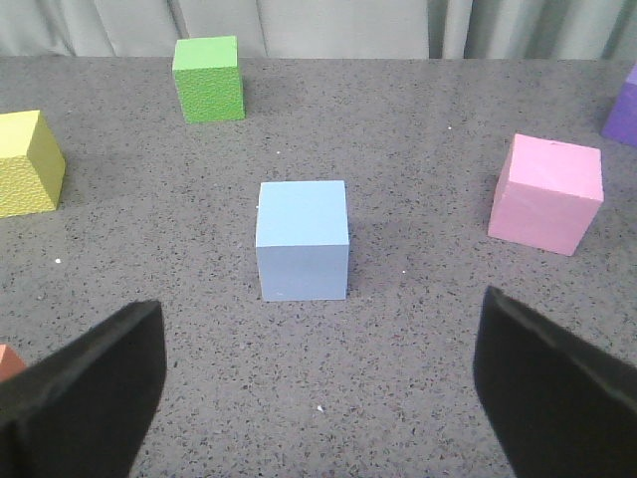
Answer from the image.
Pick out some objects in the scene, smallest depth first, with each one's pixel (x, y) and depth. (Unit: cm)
orange cube: [11, 364]; 26.1 cm
light blue cube: [303, 241]; 30.9 cm
pink cube: [548, 193]; 34.4 cm
yellow cube: [32, 162]; 38.4 cm
green cube: [206, 72]; 46.6 cm

